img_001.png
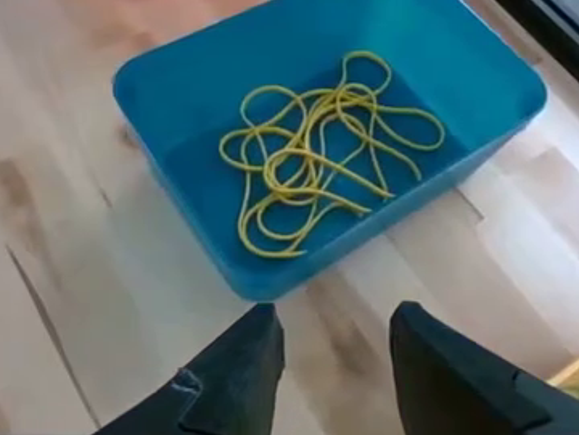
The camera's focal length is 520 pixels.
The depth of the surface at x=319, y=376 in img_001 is 26 cm.
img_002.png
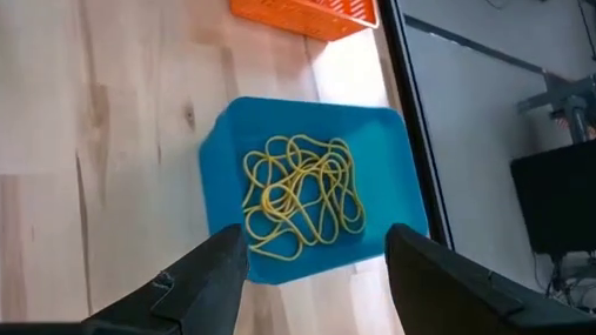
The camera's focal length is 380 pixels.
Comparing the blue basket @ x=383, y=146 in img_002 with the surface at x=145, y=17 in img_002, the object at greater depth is the blue basket @ x=383, y=146 in img_002.
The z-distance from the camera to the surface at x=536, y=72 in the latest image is 320 cm.
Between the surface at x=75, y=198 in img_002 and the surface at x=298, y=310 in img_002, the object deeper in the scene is the surface at x=298, y=310 in img_002.
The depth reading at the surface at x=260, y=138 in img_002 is 33 cm.
